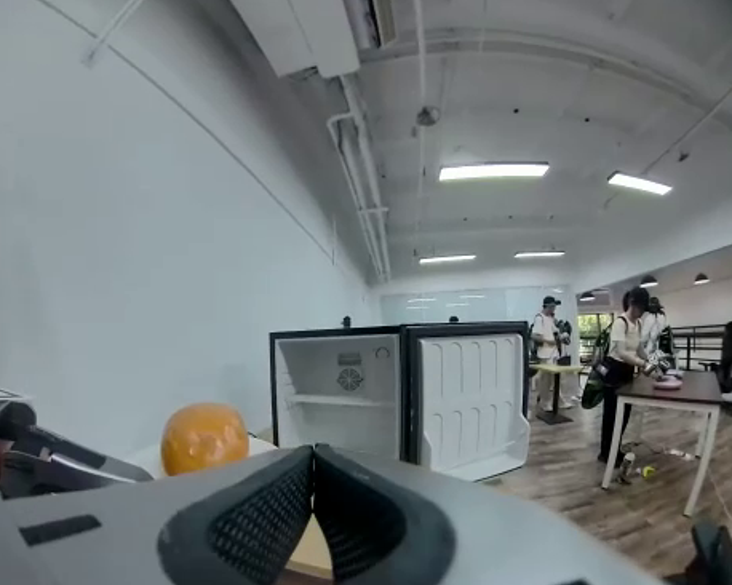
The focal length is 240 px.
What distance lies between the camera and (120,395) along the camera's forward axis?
375 mm

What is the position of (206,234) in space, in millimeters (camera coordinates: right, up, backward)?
(-590, 239, -788)

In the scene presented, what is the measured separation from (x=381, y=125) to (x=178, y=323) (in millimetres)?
2758

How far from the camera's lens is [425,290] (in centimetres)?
490.0

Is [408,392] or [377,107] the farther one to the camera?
[377,107]

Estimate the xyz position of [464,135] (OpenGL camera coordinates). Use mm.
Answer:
(1168, 1800, -2555)

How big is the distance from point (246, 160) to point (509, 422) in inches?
59.94

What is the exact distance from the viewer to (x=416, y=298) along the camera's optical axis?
4.862 meters

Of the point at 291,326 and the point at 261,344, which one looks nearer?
the point at 261,344

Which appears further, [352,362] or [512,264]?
[512,264]

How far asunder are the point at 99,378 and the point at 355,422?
0.779 metres

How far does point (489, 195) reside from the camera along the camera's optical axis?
3817mm

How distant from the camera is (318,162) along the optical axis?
236.0 cm

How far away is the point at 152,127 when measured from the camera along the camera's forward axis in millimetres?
519

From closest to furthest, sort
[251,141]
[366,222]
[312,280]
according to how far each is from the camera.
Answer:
[251,141], [312,280], [366,222]

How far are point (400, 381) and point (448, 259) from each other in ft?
15.185

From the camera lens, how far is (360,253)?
401.8cm

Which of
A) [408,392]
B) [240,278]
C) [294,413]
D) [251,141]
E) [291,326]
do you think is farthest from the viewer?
[291,326]

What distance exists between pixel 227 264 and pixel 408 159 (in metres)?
2.849

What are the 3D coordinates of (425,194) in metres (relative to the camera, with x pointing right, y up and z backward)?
(0.967, 1.549, -3.784)

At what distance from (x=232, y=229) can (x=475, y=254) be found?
4950 mm

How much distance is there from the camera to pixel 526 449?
20.88 inches

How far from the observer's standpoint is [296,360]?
77.6 cm
